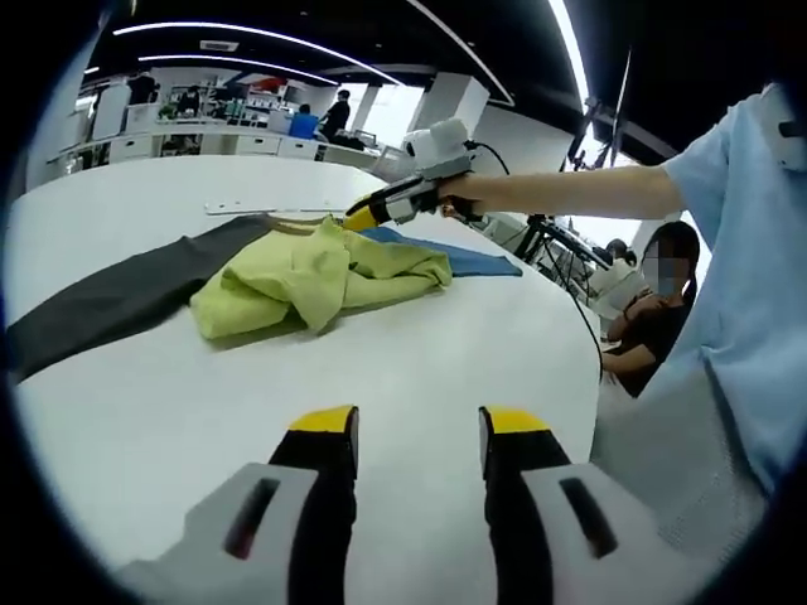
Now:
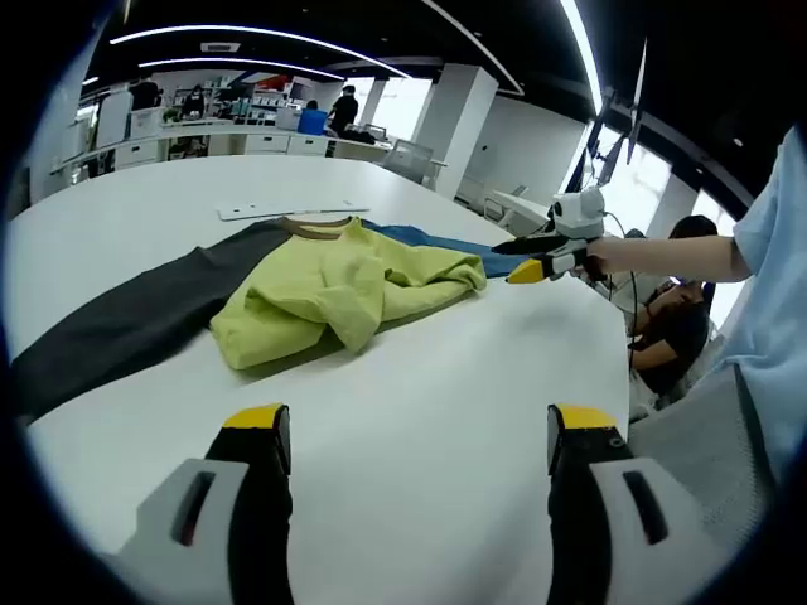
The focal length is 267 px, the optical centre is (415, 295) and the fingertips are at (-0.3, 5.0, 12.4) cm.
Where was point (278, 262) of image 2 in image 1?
[254, 250]
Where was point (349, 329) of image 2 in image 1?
[311, 309]
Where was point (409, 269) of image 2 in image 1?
[375, 262]
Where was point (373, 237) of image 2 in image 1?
[345, 234]
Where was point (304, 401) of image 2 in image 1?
[266, 370]
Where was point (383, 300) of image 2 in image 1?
[346, 287]
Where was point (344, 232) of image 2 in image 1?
[319, 228]
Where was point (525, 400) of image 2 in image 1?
[481, 388]
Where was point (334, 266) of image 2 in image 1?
[303, 255]
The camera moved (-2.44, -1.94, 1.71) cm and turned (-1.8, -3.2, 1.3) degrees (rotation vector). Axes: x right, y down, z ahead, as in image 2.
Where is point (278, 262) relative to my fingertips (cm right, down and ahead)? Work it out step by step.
Same point in image 1: (254, 250)
Lens distortion: too large to triangulate
Depth ≈ 26.9 cm
Right of the camera ≈ -15.5 cm
Down from the camera ≈ -3.7 cm
Offset = (right, down, depth) − fingertips = (-15.5, -3.7, 26.9) − (-0.3, 5.0, 12.4) = (-15.2, -8.7, 14.5) cm
Between the fingers? no
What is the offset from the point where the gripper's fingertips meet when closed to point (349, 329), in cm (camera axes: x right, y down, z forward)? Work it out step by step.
Same point in image 1: (311, 309)
Lens distortion: small
Corrected for the turn = (311, 309) rotated by (1.8, 3.2, -1.3) degrees = (328, 303)
Disparity in y = 303 − 329 = -26 px
Pixels from centre = 303 − 295 = 8 px
Depth = (focal length × move down − pixels from centre × move ahead) ÷ disparity = (267 × (-1.94) − 8 × 1.71) ÷ (-26) = (-517.98 − 13.68) ÷ (-26) = -531.66 ÷ (-26) = 20.4 cm
Right of the camera ≈ -5.3 cm
Down from the camera ≈ 2.7 cm
Offset = (right, down, depth) − fingertips = (-5.3, 2.7, 20.4) − (-0.3, 5.0, 12.4) = (-5.0, -2.3, 8.0) cm
Between the fingers? no
